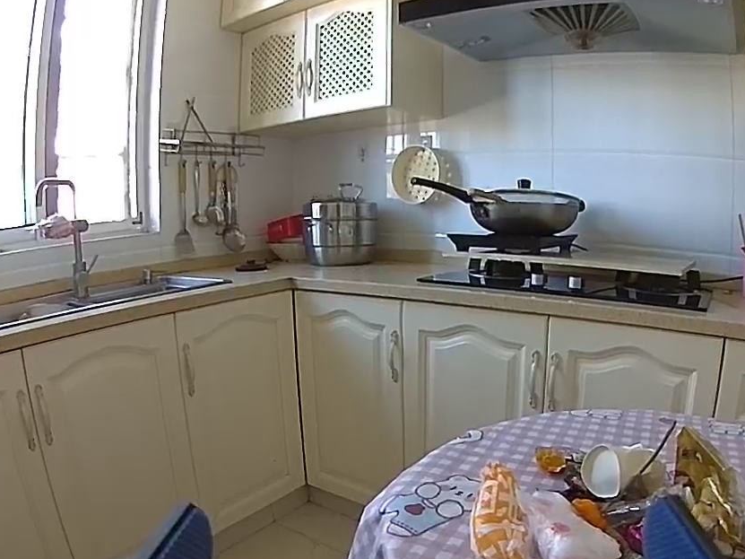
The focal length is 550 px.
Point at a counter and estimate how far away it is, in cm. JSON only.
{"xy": [242, 291], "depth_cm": 148.2}
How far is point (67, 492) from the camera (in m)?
1.075
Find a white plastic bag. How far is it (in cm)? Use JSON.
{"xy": [569, 546], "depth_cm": 39.0}
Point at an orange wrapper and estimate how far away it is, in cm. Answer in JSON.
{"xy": [498, 528], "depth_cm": 42.9}
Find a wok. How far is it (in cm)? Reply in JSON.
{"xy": [524, 214], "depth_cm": 146.2}
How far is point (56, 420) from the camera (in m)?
1.038
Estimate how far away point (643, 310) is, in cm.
112.7
